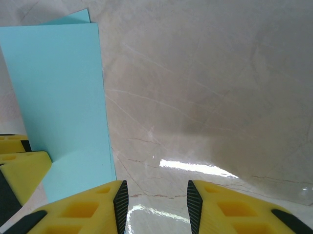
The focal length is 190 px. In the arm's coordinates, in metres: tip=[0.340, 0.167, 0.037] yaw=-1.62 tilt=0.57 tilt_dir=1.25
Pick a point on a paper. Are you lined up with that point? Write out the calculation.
Paper: pixel (58, 98)
Spot straight below the gripper: (180, 164)
Offset right in the image ≈ -0.102 m
Offset up in the image ≈ 0.031 m
Image right, in the arm's axes = (cos(yaw), sin(yaw)) = (cos(-1.62), sin(-1.62)) = (-0.049, -0.999)
Image up, in the arm's axes = (-sin(yaw), cos(yaw)) = (0.999, -0.049)
Move = offset right × image right + offset up × image up = -0.102 × (-0.049, -0.999) + 0.031 × (0.999, -0.049) = (0.036, 0.100) m
Target = tip + move = (0.340, 0.167) + (0.036, 0.100) = (0.376, 0.267) m
Distance to move = √(0.036² + 0.100²) = 0.106 m
Lined up (within 0.02 m)? 0.106 ≥ 0.02, so no
